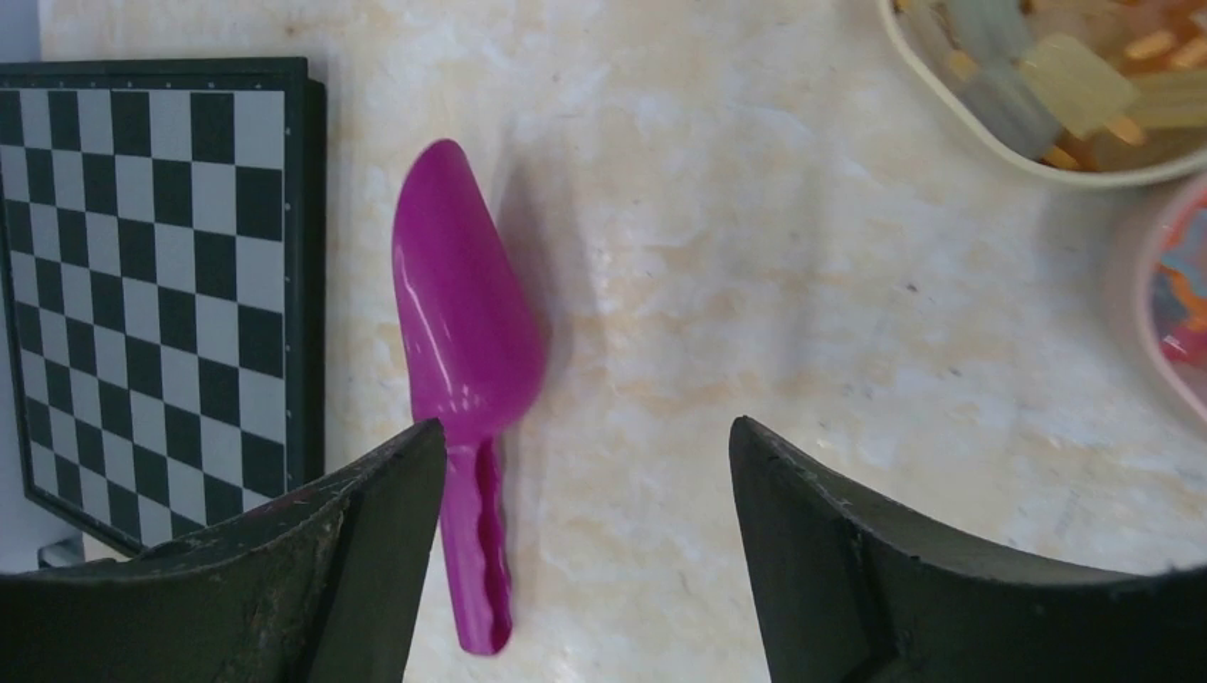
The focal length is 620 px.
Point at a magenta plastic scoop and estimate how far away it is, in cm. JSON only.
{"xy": [471, 337], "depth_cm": 22.8}
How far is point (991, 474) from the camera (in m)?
0.204
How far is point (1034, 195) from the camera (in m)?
0.188
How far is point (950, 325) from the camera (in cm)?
20.3
